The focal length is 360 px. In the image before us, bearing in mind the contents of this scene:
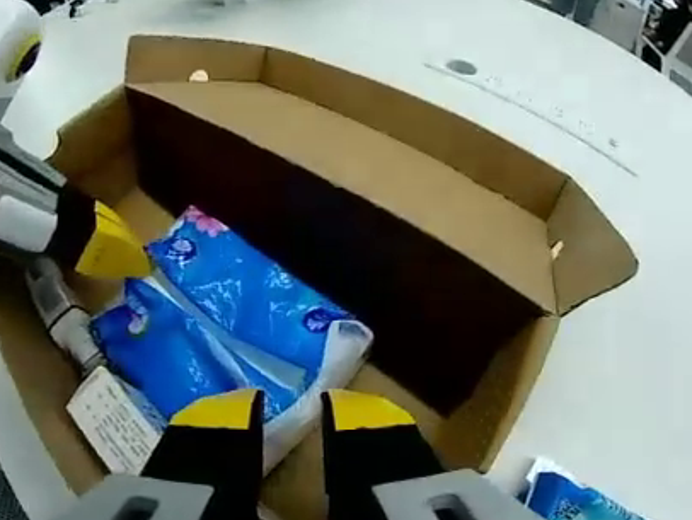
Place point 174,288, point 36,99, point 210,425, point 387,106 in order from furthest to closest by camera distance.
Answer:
point 36,99 > point 387,106 > point 174,288 > point 210,425

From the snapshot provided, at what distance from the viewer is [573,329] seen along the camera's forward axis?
208 mm

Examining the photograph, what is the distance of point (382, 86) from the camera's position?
0.882 ft

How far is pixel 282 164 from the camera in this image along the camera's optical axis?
0.16 metres

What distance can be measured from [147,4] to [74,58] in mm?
298

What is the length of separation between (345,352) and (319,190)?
2.82 inches

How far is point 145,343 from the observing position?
151 mm

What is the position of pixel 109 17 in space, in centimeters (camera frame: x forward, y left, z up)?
(58.2, 55.3, 59.1)

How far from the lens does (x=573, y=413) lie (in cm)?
17.7

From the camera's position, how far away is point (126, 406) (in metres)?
0.11

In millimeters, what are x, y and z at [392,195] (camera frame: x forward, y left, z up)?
(159, -21, 29)

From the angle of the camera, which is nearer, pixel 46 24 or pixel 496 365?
pixel 496 365

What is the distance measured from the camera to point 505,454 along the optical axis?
0.548 ft

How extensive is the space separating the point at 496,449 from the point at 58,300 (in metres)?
0.24

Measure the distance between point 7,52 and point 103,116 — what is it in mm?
124

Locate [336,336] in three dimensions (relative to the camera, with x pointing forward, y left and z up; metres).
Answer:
(0.156, 0.004, -0.034)

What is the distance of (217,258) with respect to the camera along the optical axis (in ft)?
0.57

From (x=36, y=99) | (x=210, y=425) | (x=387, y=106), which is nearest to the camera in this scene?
(x=210, y=425)

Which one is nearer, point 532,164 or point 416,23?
point 532,164

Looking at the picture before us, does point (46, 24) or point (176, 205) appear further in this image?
point (46, 24)

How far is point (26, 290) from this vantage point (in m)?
0.17

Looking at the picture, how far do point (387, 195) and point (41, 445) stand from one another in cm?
25.7

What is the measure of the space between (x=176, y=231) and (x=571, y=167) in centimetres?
34.7
